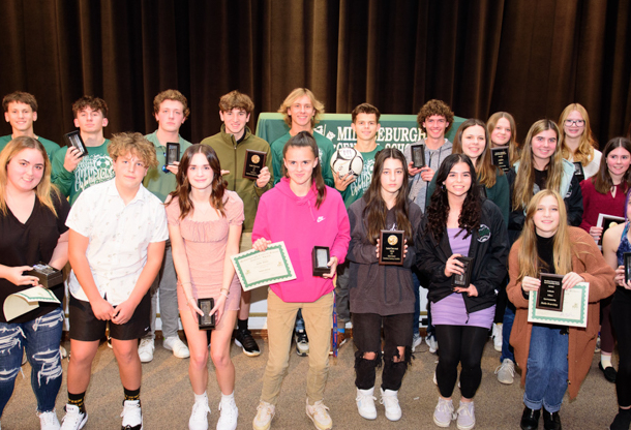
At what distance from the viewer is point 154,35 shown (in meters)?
6.07

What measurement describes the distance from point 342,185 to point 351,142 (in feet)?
4.50

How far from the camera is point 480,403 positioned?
3.17 metres

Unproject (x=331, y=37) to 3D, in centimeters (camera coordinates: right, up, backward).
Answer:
(18, 209, -640)

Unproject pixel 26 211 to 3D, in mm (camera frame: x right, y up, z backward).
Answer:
(-1334, 17, -2403)

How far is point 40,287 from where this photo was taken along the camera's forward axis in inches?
90.9

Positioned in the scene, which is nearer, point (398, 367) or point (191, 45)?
point (398, 367)

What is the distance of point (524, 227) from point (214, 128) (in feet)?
14.4

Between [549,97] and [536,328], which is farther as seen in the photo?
[549,97]

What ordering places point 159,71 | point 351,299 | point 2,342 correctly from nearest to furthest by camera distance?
1. point 2,342
2. point 351,299
3. point 159,71

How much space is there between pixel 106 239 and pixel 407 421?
189 cm

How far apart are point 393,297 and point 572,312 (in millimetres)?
847

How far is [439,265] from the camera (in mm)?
2773

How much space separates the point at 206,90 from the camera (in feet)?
20.5

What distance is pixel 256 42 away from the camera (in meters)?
6.34

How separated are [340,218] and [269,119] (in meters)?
2.30

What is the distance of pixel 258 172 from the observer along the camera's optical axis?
3.37 metres

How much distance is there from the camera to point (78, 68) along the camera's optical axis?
607 cm

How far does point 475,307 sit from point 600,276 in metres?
0.63

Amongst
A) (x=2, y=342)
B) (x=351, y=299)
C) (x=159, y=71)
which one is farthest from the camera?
(x=159, y=71)

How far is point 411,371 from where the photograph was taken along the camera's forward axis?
355 centimetres

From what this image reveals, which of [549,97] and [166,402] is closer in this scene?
[166,402]

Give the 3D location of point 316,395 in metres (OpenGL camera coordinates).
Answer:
(0.00, -0.97, -2.83)
